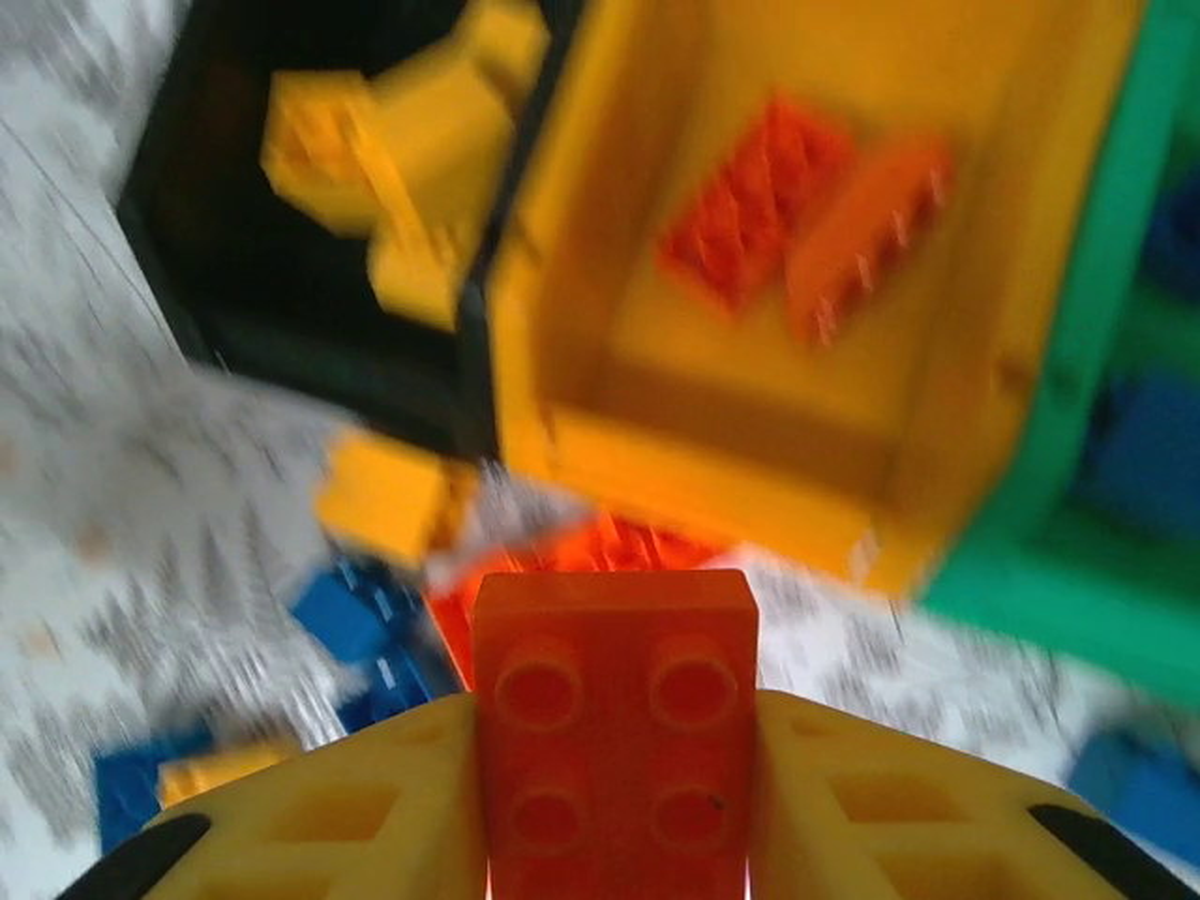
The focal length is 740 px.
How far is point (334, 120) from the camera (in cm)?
23.2
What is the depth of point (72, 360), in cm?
29.5
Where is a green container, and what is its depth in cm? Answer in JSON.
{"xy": [1043, 570], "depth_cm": 17.6}
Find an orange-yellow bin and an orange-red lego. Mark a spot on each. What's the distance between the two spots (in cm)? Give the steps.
Orange-yellow bin: at (848, 458), depth ≈ 23.0 cm
Orange-red lego: at (726, 244), depth ≈ 22.2 cm
Offset across the image ≈ 7.6 cm
Depth offset = 23.0 - 22.2 = 0.8 cm
Total distance = sqrt(offset across the image^2 + depth offset^2) = sqrt(7.6^2 + 0.8^2) = 7.6 cm
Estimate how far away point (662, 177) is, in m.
0.25
